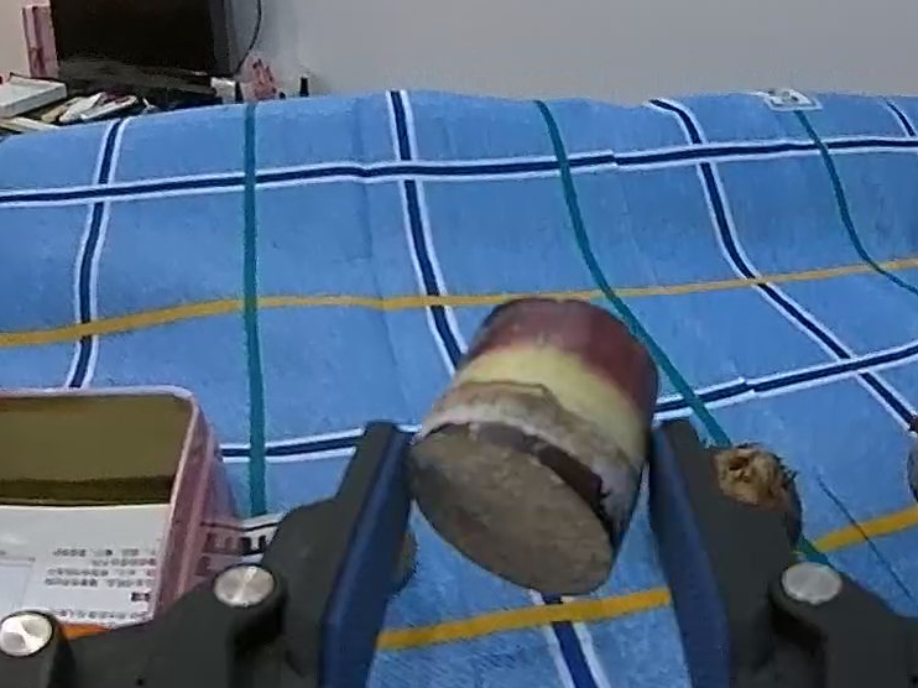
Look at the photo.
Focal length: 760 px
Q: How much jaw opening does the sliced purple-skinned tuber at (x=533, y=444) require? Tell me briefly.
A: The span of the sliced purple-skinned tuber at (x=533, y=444) from edge to edge is 0.032 m.
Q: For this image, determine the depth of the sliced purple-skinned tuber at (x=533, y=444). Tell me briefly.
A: From the lens, the sliced purple-skinned tuber at (x=533, y=444) is about 0.103 m away.
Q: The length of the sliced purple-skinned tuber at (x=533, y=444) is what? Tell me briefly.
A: In real life, the sliced purple-skinned tuber at (x=533, y=444) is about 0.047 m long.
